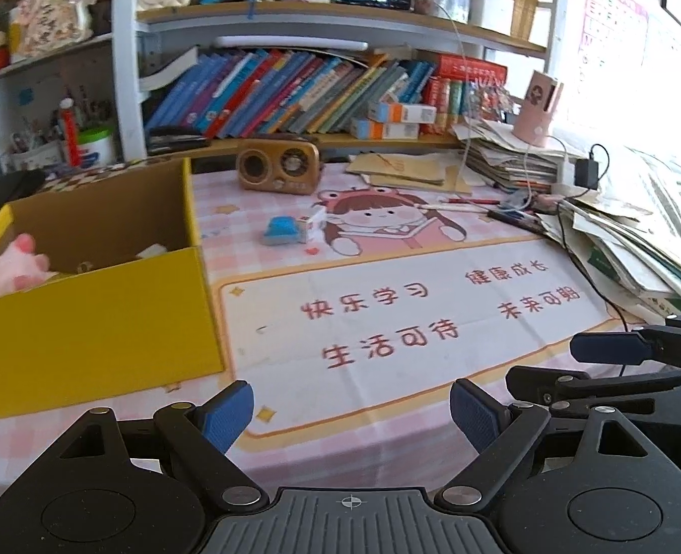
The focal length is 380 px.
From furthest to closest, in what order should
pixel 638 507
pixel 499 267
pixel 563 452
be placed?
pixel 499 267, pixel 563 452, pixel 638 507

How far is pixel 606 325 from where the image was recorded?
1.195 feet

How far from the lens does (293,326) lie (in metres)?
0.344

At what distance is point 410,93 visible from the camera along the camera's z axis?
0.793m

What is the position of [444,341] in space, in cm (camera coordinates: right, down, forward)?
(9.6, 5.9, 33.8)

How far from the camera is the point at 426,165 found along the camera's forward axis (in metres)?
0.737

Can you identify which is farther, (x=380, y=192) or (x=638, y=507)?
(x=380, y=192)

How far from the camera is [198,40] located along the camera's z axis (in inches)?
28.47

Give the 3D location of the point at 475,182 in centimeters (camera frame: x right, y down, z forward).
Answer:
(26.5, -19.0, 69.8)

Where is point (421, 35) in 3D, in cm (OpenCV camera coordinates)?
(21.0, -64.9, 83.9)

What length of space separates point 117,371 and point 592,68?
1.684 meters

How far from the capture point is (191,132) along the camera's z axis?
673mm

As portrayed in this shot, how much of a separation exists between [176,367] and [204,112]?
0.605 m

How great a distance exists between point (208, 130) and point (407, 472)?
715 millimetres

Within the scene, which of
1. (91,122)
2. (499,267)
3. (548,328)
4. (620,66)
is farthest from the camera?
(620,66)

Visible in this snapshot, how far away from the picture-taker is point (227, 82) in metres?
0.667

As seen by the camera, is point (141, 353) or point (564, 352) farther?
point (564, 352)

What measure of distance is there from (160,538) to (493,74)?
1.049 m

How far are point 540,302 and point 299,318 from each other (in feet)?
0.902

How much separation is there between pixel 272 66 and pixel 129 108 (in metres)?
0.299

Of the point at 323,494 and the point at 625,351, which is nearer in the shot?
the point at 323,494

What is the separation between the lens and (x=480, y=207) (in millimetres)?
581

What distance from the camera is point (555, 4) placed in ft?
2.046
